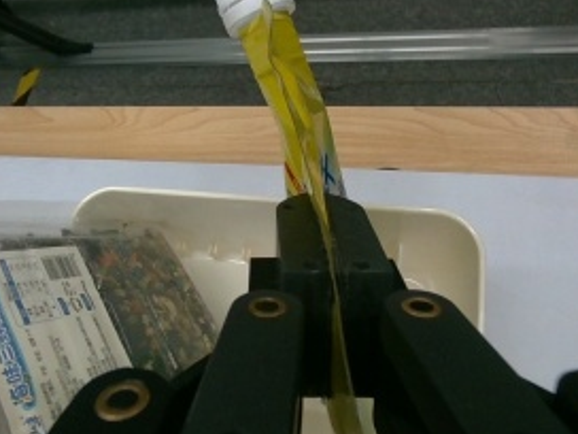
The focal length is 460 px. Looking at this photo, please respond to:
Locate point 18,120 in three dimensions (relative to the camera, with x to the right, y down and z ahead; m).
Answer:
(-0.282, -0.101, 0.467)

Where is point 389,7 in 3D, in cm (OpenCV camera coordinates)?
(26.6, -55.2, 120.3)

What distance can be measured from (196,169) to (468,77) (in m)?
0.914

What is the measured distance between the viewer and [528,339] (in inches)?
11.57

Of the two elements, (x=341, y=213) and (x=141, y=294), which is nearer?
(x=341, y=213)

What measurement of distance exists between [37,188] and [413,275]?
1.089 ft

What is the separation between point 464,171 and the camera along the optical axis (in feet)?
1.198

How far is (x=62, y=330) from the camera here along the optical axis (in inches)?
8.00

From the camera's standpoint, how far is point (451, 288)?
263 mm

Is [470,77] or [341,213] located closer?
[341,213]

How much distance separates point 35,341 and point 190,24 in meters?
1.287

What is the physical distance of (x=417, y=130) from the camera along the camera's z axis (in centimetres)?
38.5

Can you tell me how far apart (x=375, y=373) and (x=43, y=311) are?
0.175 m

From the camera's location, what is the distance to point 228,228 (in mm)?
303

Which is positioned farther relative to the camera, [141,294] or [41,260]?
[141,294]

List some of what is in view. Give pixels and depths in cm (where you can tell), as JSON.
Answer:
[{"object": "tray", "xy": [451, 245], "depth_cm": 24.8}, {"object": "pouch", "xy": [300, 96]}]

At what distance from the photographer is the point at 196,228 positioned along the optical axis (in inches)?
12.25

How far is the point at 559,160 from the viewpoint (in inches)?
13.99
